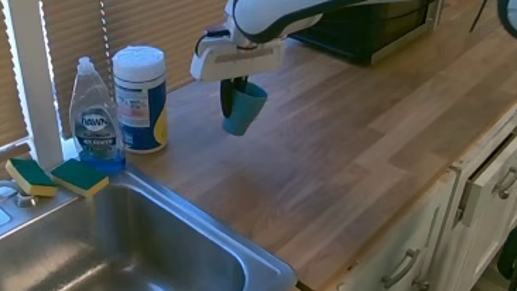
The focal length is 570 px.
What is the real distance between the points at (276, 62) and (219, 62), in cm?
14.2
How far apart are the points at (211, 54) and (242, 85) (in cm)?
12.7
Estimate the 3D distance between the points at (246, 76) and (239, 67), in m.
0.042
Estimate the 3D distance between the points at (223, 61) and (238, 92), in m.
0.097
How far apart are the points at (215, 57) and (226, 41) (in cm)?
3.6
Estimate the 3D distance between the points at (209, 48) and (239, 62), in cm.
8.4
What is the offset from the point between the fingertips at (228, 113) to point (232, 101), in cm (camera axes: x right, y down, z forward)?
0.6, -2.5, -2.8
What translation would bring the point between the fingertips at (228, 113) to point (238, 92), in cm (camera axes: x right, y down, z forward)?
1.7, -4.2, -3.2
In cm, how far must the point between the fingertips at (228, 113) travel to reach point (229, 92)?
6.1
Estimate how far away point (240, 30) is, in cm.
92.1
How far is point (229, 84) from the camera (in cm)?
111.5
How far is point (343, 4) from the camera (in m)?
0.818
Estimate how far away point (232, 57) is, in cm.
107.6
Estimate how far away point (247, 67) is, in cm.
110.7
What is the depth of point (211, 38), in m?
1.043
